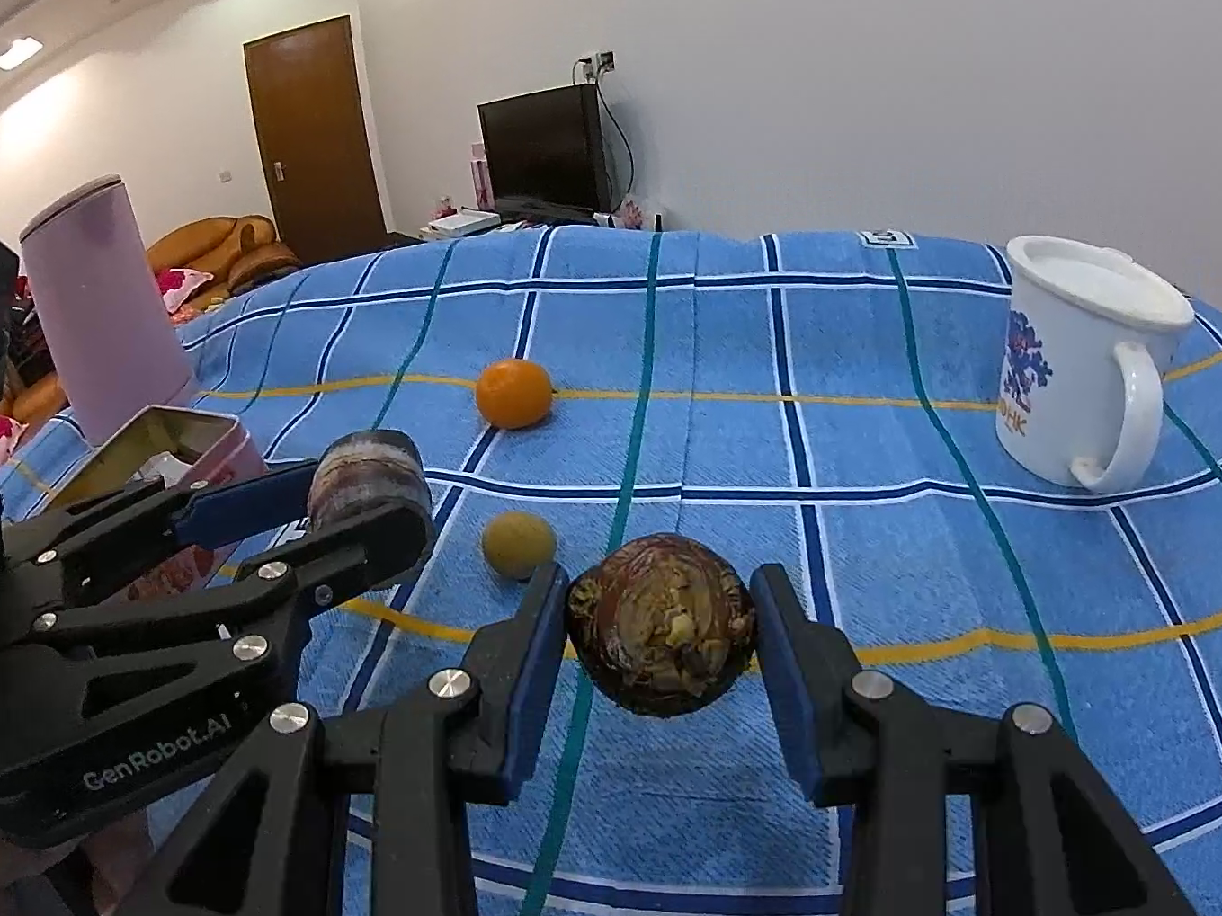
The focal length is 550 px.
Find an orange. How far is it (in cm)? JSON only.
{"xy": [512, 390], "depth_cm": 27.1}
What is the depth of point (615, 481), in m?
0.24
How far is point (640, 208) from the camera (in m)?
1.69
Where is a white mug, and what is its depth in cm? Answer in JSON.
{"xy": [1096, 325], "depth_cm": 16.3}
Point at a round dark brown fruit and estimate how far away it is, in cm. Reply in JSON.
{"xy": [661, 618], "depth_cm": 10.3}
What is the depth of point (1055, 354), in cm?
18.5
